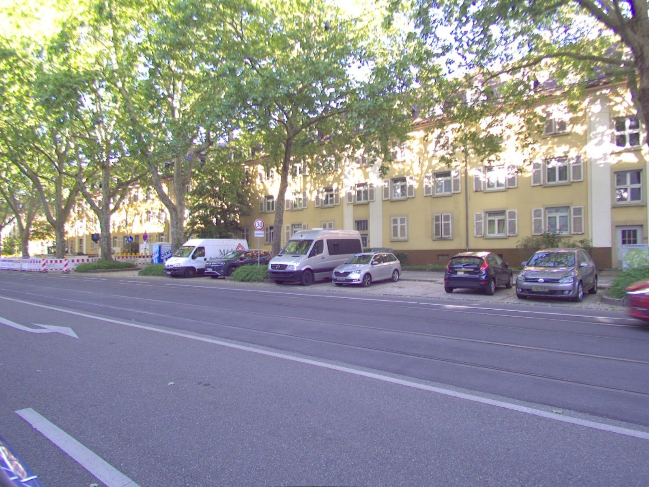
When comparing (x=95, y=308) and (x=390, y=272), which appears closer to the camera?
(x=95, y=308)

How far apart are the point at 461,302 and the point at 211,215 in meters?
28.8

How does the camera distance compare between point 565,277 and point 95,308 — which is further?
point 565,277

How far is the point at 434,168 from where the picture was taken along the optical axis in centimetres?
2867

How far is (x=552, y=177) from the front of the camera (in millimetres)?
24743

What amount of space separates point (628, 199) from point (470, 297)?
583 inches

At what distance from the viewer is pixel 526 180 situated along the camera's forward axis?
25090 millimetres

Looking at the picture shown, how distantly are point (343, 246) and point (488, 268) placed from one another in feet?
27.2

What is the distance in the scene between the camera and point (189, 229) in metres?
37.9

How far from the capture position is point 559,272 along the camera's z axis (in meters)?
12.2

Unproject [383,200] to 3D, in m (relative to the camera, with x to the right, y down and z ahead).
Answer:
(4.49, -3.20, 31.11)

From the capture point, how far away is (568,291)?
38.8 ft

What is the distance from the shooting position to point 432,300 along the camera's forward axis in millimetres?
12836

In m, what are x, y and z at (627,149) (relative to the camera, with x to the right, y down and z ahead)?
(16.22, -4.88, 21.95)

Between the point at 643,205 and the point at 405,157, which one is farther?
the point at 405,157

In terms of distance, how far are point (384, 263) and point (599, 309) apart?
923 centimetres

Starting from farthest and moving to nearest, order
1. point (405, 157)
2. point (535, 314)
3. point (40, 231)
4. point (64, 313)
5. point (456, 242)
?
point (40, 231)
point (405, 157)
point (456, 242)
point (64, 313)
point (535, 314)

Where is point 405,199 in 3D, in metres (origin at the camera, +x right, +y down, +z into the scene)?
(6.00, -3.12, 29.95)

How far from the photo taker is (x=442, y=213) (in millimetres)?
28316

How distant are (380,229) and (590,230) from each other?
13.4 metres

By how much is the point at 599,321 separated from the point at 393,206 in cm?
2293

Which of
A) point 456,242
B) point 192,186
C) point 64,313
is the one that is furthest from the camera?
point 192,186

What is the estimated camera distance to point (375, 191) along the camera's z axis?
31438 mm
